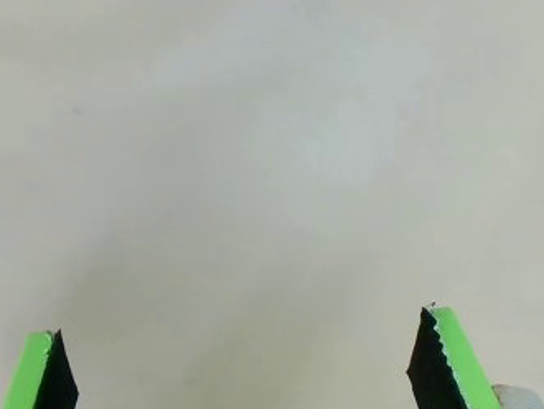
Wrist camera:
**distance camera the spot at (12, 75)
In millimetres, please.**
Roughly 276 millimetres from the viewpoint.

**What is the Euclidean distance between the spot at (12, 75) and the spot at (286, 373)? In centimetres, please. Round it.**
They're about 21 centimetres apart.

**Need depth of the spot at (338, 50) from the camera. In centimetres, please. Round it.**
I'd estimate 30 centimetres.

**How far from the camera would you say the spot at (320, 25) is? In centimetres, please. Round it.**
About 29 centimetres.

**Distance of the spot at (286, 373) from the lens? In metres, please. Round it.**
It's 0.31 metres away.

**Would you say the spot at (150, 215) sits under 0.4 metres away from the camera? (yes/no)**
yes

